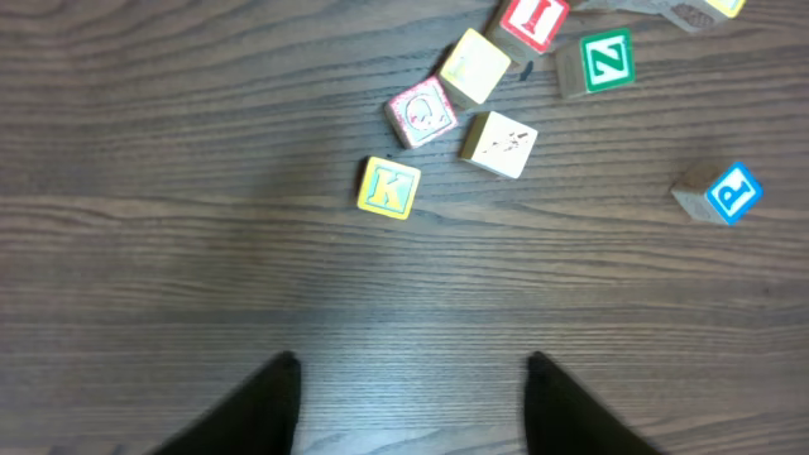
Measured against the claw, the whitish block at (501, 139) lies right.
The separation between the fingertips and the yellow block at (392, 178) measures 14.6cm.
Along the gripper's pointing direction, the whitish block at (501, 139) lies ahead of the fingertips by 15.9cm.
